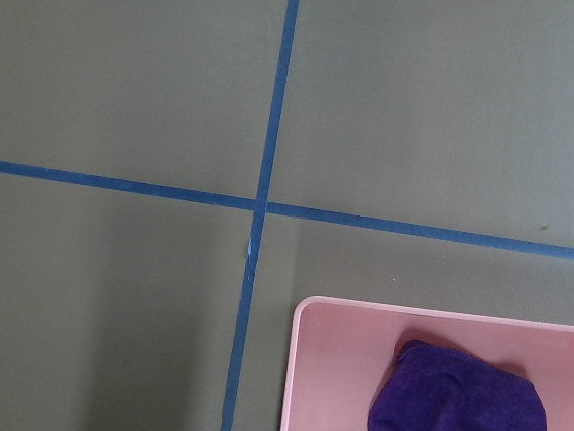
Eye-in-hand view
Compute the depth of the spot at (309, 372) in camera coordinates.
Roughly 39.9 cm.

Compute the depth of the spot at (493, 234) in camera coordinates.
Roughly 42.4 cm.

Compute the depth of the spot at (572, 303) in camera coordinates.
Roughly 42.1 cm.

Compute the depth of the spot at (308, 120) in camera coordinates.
Roughly 42.6 cm.

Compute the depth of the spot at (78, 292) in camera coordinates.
Roughly 39.8 cm.

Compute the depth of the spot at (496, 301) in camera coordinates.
Roughly 41.7 cm.

